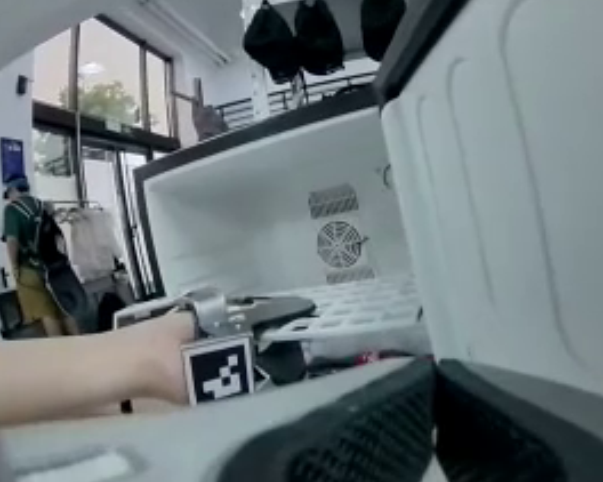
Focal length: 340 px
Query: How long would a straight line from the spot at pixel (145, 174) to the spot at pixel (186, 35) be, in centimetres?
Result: Approximately 675.3 cm.
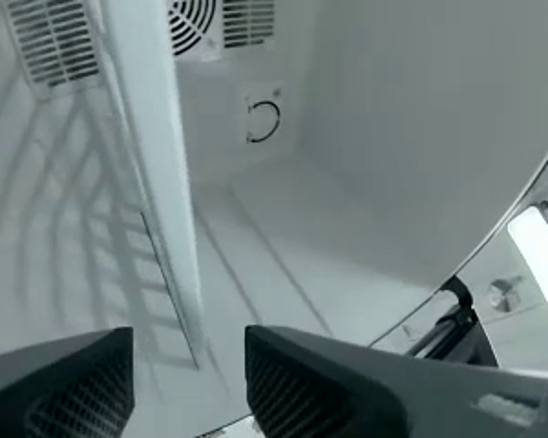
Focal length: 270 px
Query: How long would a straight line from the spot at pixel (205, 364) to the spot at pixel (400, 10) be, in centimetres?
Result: Approximately 26.8 cm.
